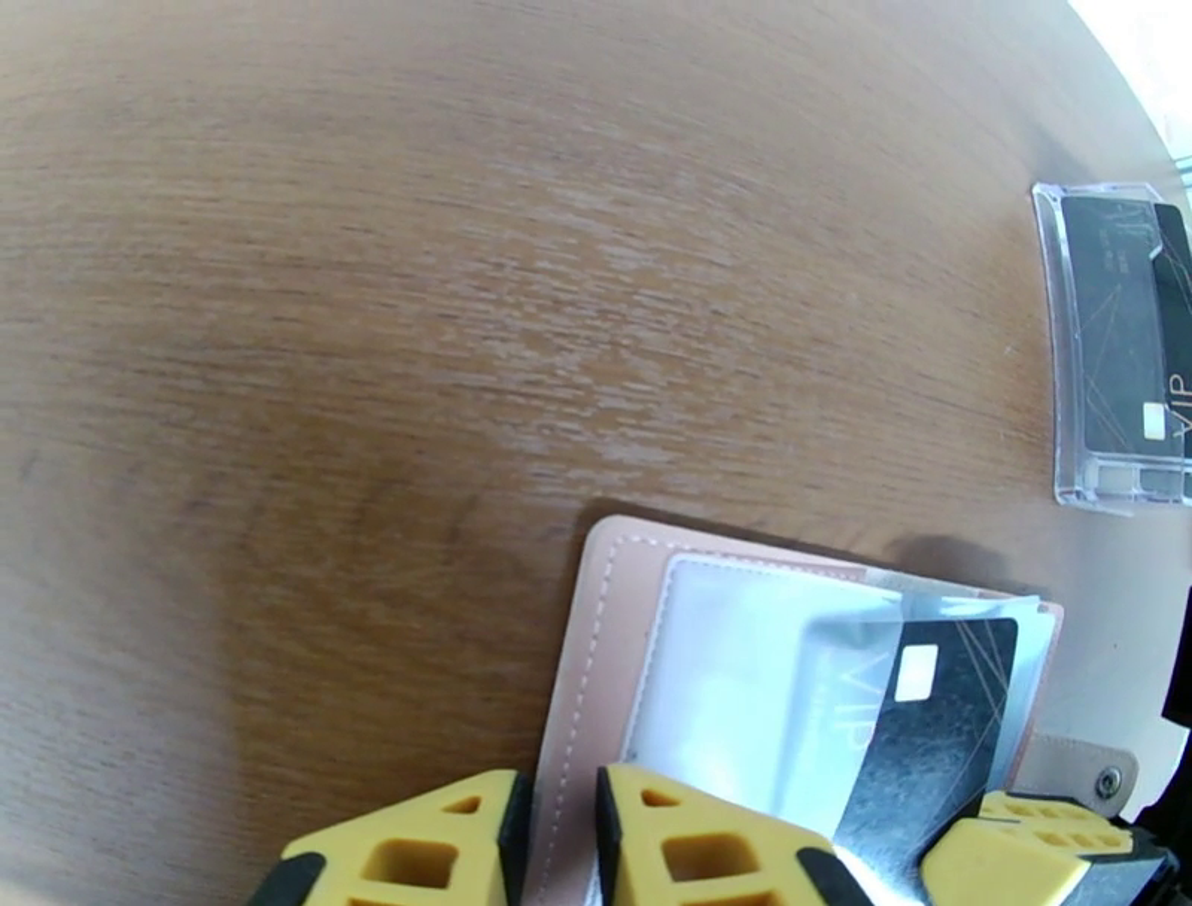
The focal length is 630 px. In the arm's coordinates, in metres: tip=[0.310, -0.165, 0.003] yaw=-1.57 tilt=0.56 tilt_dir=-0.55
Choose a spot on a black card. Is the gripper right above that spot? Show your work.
Black card: at (942, 716)
Going straight down, the gripper lands at: (586, 777)
Error right in the image ≈ 0.072 m
Error up in the image ≈ -0.001 m
Image right, in the arm's axes = (cos(yaw), sin(yaw)) = (cos(-1.57), sin(-1.57)) = (0.001, -1.000)
Image up, in the arm's axes = (-sin(yaw), cos(yaw)) = (1.000, 0.001)
Move = error right × image right + error up × image up = 0.072 × (0.001, -1.000) + (-0.001) × (1.000, 0.001) = (-0.001, -0.072) m
Goal = tip + move = (0.310, -0.165) + (-0.001, -0.072) = (0.309, -0.237) m
Length of the move = √((-0.001)² + (-0.072)²) = 0.072 m
Lined up (within 0.02 m)? 0.072 ≥ 0.02, so no
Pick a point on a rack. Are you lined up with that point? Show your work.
Rack: at (1060, 352)
Going straight down, the gripper lands at: (586, 777)
Error right in the image ≈ 0.149 m
Error up in the image ≈ 0.083 m
Image right, in the arm's axes = (cos(yaw), sin(yaw)) = (cos(-1.57), sin(-1.57)) = (0.001, -1.000)
Image up, in the arm's axes = (-sin(yaw), cos(yaw)) = (1.000, 0.001)
Move = error right × image right + error up × image up = 0.149 × (0.001, -1.000) + 0.083 × (1.000, 0.001) = (0.083, -0.149) m
Goal = tip + move = (0.310, -0.165) + (0.083, -0.149) = (0.393, -0.314) m
Length of the move = √(0.083² + (-0.149)²) = 0.171 m
Lined up (within 0.02 m)? 0.171 ≥ 0.02, so no
